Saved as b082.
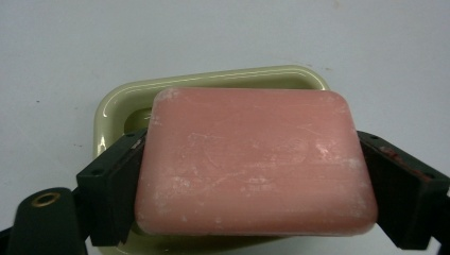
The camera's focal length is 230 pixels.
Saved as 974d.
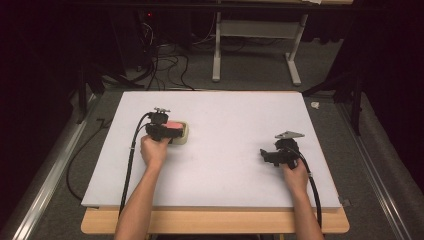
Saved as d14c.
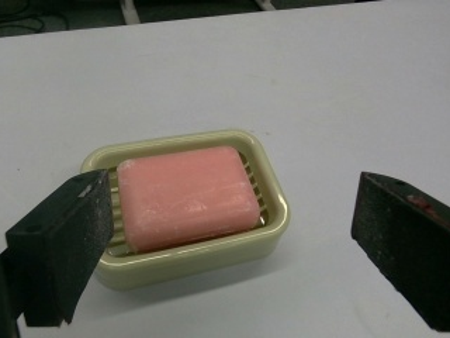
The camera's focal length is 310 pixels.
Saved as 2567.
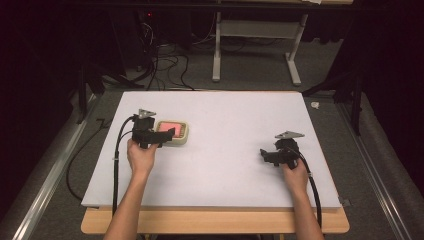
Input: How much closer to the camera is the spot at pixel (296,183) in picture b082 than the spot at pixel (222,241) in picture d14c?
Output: 10.4 cm
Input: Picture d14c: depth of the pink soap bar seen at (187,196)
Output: 17.0 cm
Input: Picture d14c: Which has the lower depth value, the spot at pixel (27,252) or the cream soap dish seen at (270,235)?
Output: the spot at pixel (27,252)
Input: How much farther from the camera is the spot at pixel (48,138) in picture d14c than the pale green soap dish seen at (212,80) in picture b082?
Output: 10.7 cm
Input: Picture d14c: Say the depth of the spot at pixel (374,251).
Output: 8.9 cm
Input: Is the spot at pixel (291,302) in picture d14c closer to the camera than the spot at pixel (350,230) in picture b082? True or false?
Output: false
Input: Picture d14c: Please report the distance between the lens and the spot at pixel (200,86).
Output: 28.8 cm
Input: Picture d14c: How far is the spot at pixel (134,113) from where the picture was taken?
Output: 25.7 cm
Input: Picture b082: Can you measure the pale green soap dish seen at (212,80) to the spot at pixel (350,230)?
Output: 8.9 cm
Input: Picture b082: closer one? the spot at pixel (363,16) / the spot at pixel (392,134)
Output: the spot at pixel (392,134)
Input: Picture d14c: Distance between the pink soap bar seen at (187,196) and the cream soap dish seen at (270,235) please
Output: 5.4 cm
